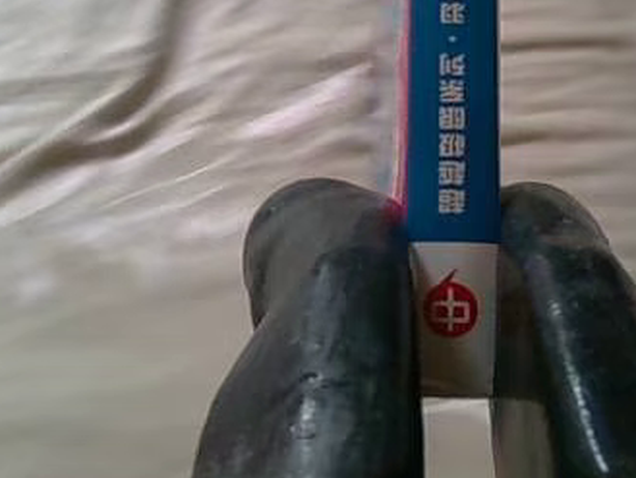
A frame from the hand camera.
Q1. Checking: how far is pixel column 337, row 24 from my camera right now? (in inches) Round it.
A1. 18 inches, roughly.

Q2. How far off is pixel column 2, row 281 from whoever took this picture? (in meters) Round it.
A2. 0.41 meters or so.

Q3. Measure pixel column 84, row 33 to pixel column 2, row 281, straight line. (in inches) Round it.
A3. Somewhere around 7 inches.

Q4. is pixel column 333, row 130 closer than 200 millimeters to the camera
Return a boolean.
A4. false

